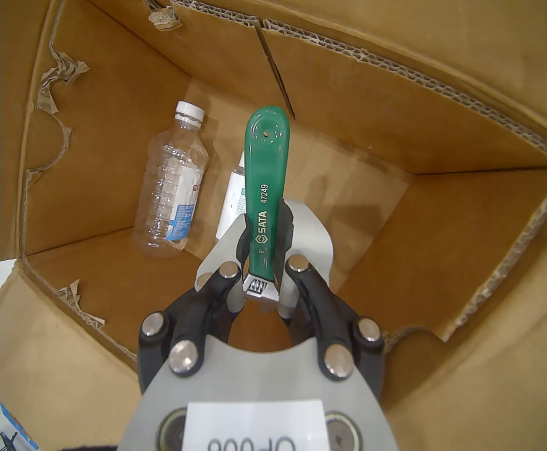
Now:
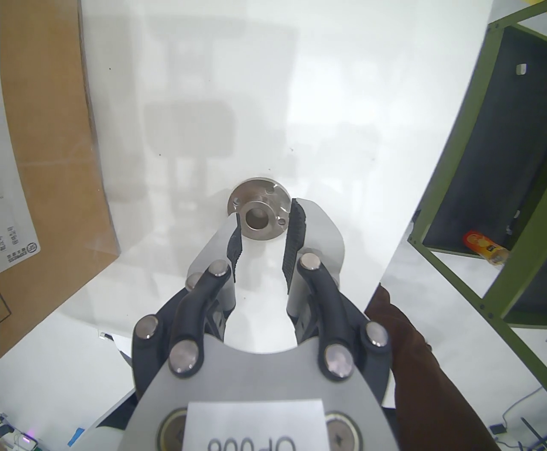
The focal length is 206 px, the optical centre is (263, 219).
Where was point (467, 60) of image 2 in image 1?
out of view
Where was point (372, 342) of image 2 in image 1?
on the gripper
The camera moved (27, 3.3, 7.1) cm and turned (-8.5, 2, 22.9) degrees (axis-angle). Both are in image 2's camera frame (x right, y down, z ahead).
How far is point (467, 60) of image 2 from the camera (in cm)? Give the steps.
In image 1: out of view, so can't triangulate
Depth ≈ 11.7 cm
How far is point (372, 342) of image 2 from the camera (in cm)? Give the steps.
In image 1: it moves with the camera, so can't triangulate
Depth ≈ 6.3 cm
